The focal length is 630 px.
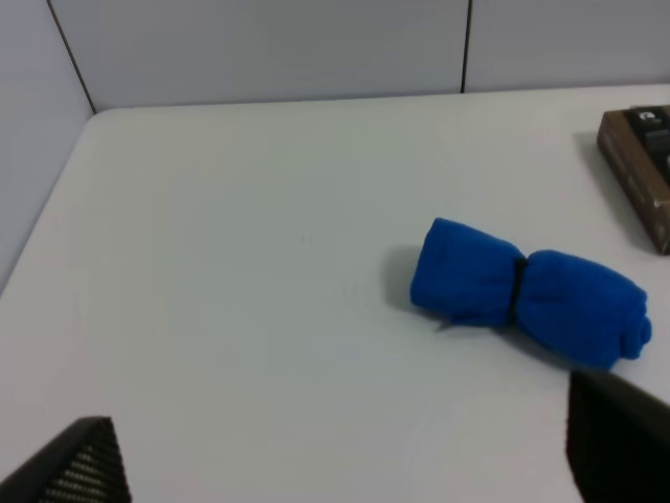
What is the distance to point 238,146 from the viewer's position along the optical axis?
64.8cm

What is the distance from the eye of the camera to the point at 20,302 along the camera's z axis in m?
0.510

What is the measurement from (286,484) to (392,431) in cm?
7.3

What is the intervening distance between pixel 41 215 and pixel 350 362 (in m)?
0.331

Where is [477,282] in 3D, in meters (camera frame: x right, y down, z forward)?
(0.100, 0.023, 0.441)

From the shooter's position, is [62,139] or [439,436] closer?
[439,436]

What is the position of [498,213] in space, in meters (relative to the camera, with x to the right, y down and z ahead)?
(0.142, -0.030, 0.546)

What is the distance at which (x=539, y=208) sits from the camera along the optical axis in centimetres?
54.7

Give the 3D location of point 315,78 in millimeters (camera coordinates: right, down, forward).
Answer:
(-19, -183, 686)

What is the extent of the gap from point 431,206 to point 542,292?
0.515ft

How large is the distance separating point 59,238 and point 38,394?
0.544 feet

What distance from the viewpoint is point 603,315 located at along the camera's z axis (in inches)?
16.15

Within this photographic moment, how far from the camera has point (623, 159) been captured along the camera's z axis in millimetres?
541

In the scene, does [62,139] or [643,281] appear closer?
[643,281]

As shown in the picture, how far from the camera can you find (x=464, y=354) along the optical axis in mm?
444

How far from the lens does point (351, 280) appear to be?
19.78 inches

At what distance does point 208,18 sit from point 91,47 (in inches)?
5.07

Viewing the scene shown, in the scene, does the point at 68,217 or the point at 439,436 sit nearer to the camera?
the point at 439,436

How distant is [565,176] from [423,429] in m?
0.290

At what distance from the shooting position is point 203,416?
422 mm

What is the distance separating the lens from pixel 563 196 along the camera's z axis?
1.824 feet
